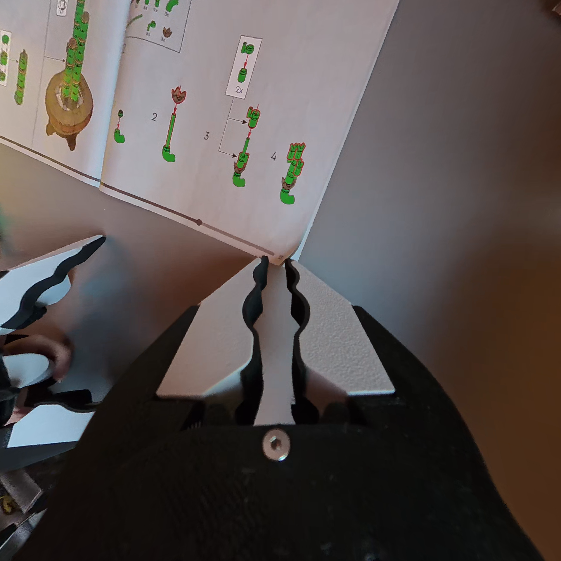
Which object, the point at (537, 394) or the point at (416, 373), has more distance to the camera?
The point at (537, 394).
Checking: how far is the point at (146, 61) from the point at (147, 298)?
0.181 m.
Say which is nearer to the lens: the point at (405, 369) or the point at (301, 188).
The point at (405, 369).
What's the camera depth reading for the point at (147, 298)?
0.208 m.
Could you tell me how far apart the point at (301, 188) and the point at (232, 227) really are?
0.057 m.
